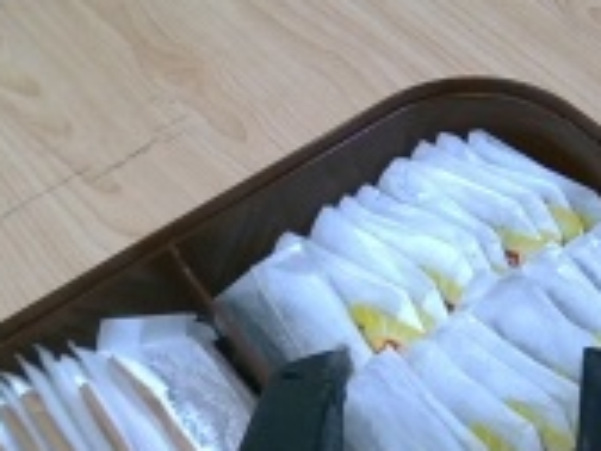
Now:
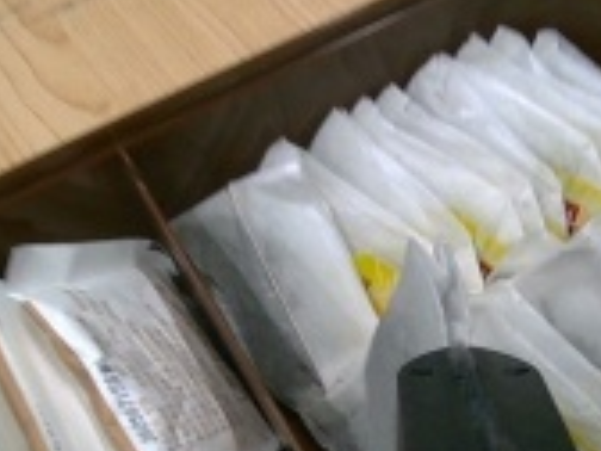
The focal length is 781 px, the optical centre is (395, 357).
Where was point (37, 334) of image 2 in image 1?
[120, 381]
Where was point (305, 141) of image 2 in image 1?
[305, 231]
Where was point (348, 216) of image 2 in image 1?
[342, 279]
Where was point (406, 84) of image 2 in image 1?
[376, 182]
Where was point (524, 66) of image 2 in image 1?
[462, 157]
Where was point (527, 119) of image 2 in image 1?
[469, 195]
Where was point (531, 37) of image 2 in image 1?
[465, 137]
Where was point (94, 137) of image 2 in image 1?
[153, 240]
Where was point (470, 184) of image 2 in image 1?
[431, 246]
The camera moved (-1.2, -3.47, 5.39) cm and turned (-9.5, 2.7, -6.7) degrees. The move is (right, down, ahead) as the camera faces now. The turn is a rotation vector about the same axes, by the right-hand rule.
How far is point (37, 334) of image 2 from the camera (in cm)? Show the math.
Same point in image 1: (120, 381)
Lens distortion: small
Without the rotation = (120, 381) rotated by (9.5, -2.7, 6.7) degrees = (81, 215)
Shift in y = 215 - 334 = -119 px
Pixels from centre = 215 - 357 = -142 px
Depth = (focal length · move down - pixels from centre · move ahead) / shift = (781 · (-3.47) - (-142) · 5.39) / (-119) = (-2710.07 - (-765.38)) / (-119) = -1944.69 / (-119) = 16.3 cm
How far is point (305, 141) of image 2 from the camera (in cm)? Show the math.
Same point in image 1: (305, 231)
Lens distortion: small
Without the rotation = (305, 231) rotated by (9.5, -2.7, 6.7) degrees = (287, 80)
Shift in y = 80 - 141 = -61 px
Pixels from centre = 80 - 357 = -277 px
Depth = (focal length · move down - pixels from centre · move ahead) / shift = (781 · (-3.47) - (-277) · 5.39) / (-61) = (-2710.07 - (-1493.03)) / (-61) = -1217.04 / (-61) = 20.0 cm
